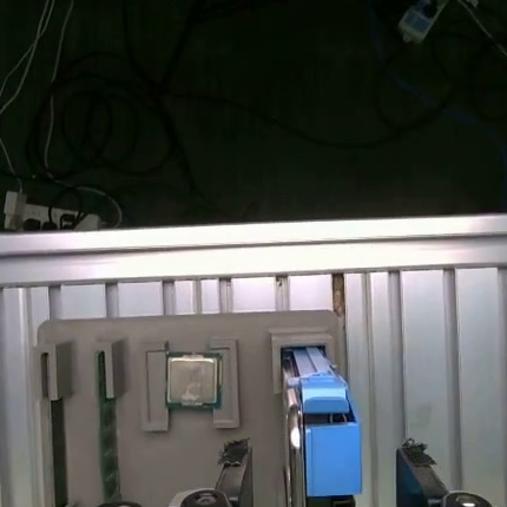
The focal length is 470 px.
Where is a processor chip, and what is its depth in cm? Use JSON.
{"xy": [192, 386], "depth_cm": 30.5}
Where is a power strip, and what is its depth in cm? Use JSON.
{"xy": [22, 215], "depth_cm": 111.1}
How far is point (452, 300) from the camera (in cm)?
33.2
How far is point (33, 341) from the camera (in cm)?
32.1
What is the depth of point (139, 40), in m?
1.128
